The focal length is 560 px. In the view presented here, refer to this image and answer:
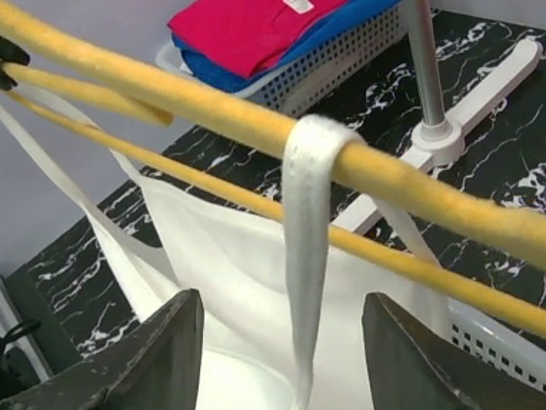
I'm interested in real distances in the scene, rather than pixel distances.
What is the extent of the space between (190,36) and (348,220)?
381 mm

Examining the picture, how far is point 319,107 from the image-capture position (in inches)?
31.45

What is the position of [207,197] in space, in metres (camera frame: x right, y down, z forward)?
(-0.086, -0.009, 0.748)

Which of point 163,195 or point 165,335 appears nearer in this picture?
point 165,335

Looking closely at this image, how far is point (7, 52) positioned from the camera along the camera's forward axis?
8.75 inches

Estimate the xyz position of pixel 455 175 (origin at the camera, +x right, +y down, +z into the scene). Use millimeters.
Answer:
(203, -33, 622)

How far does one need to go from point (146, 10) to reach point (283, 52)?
25.1 cm

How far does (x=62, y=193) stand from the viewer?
0.863 meters

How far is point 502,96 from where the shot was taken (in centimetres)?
67.0

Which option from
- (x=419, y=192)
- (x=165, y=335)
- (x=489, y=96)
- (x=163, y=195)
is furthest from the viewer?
(x=489, y=96)

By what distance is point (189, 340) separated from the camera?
128 mm

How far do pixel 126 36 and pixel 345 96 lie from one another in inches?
13.15

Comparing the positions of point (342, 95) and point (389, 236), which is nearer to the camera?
point (389, 236)

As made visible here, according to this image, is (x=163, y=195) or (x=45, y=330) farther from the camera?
(x=45, y=330)

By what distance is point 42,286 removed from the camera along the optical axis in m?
0.759

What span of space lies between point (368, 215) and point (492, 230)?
0.532 metres

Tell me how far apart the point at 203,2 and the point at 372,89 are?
0.280m

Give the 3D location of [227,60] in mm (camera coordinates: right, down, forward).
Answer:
(-59, -190, 752)

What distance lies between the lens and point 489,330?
369mm

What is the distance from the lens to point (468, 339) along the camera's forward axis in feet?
1.287

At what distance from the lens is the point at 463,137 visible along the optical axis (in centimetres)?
63.9

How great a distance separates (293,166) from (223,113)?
0.050 feet

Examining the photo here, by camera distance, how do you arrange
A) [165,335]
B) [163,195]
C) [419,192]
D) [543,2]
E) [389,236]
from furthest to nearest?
[543,2] → [389,236] → [163,195] → [165,335] → [419,192]
